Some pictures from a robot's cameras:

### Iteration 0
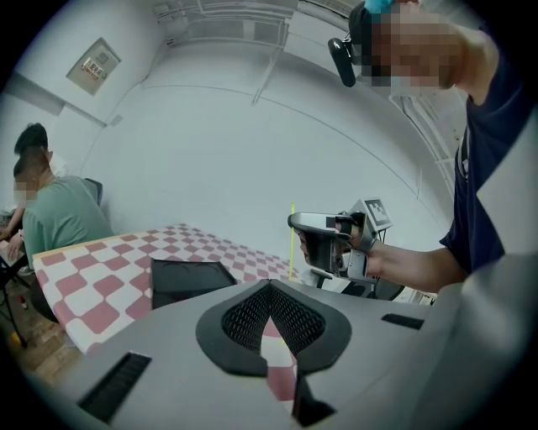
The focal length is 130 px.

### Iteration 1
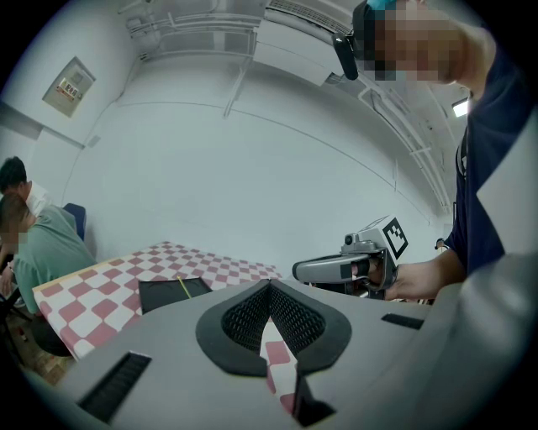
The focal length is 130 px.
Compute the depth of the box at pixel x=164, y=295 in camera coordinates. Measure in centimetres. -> It's 29.7cm away.
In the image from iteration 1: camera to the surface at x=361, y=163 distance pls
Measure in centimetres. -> That's 135.3cm.
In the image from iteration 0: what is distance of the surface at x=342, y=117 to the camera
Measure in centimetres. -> The depth is 107.6cm.
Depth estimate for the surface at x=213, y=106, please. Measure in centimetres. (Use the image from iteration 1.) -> The depth is 100.5cm.
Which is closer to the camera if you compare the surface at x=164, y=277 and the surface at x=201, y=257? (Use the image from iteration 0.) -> The surface at x=164, y=277 is the nearer one.
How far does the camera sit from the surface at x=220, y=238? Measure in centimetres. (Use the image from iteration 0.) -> Maybe 98.4cm.
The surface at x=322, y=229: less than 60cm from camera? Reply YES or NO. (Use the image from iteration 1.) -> NO
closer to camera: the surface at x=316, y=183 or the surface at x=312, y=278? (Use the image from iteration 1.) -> The surface at x=312, y=278 is closest.
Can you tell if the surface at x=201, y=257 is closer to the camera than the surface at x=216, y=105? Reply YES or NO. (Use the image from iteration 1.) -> YES
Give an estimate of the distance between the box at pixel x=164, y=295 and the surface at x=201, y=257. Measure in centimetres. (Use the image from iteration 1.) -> Estimated: 59.5cm.
